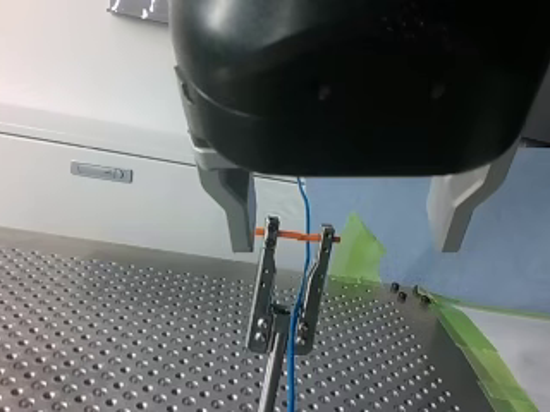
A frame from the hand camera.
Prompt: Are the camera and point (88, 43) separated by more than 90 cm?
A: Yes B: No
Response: A

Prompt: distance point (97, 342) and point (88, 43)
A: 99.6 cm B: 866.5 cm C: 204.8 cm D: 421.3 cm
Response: A

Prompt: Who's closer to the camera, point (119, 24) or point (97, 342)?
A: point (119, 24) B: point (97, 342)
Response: B

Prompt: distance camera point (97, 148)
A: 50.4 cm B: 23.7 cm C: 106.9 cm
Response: C

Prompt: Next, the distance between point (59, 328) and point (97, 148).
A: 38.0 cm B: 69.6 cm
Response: B

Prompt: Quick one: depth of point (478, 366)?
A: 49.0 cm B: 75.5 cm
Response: A

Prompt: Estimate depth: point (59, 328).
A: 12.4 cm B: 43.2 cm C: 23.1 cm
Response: B

